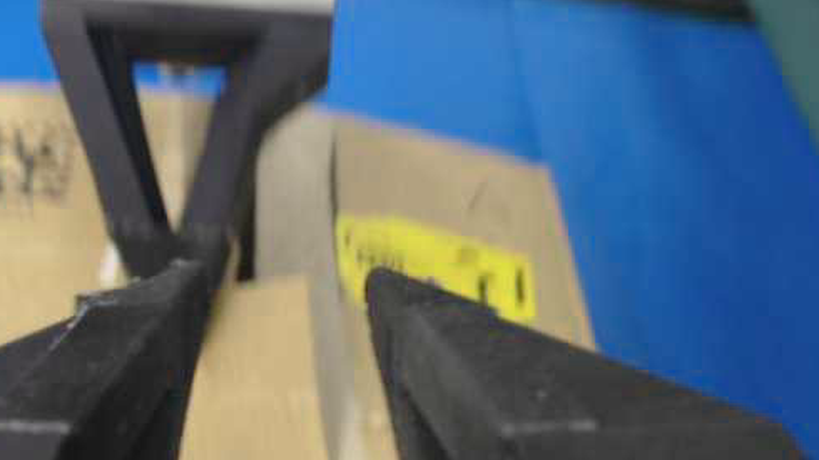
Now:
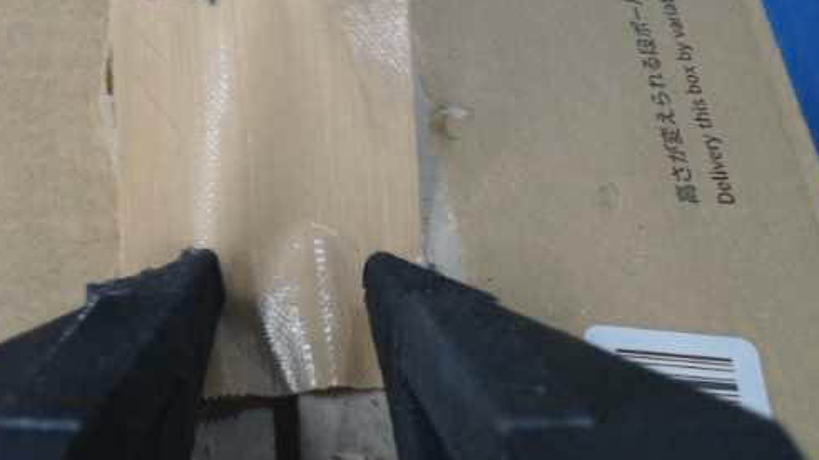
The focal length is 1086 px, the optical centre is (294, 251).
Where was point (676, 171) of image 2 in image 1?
out of view
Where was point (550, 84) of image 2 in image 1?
hidden
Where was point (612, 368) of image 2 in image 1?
on the gripper
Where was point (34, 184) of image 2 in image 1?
hidden
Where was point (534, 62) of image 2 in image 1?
hidden
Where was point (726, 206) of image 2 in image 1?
out of view
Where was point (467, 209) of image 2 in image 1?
out of view
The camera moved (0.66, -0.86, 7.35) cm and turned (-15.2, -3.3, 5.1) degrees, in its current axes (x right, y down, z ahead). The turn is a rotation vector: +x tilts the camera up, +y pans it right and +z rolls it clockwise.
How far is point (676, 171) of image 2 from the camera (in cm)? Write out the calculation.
Same point in image 1: out of view, so can't triangulate
Depth ≈ 20.1 cm
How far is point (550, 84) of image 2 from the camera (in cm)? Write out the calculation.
Same point in image 1: hidden, so can't triangulate
Depth ≈ 20.6 cm
